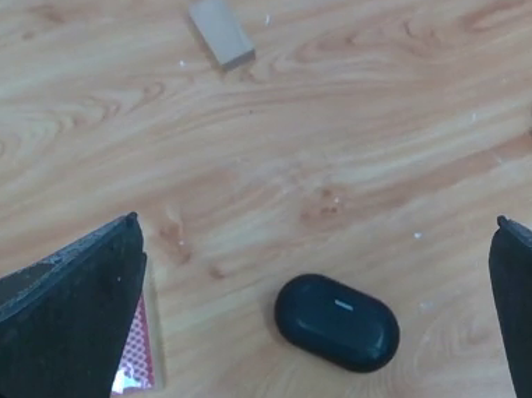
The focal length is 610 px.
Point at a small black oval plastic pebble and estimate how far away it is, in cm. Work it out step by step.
Pixel: (337, 321)
Edges: (279, 295), (395, 350)
Size in pixels = sqrt((395 - 279)^2 + (350 - 295)^2) = 128 px
Real size ≈ 6.5 cm
Distance = focal length * real size / size in pixels = 610 * 6.5 / 128 = 31.0 cm
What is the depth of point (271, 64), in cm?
39.1
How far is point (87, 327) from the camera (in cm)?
11.3
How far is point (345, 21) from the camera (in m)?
0.41
